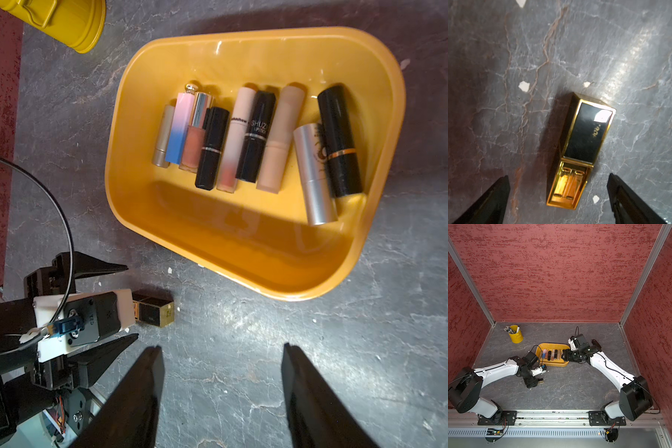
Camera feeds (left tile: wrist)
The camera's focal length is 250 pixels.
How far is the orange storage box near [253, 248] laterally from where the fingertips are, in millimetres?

Right 31 mm

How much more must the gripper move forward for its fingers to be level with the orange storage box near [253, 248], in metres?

0.145 m

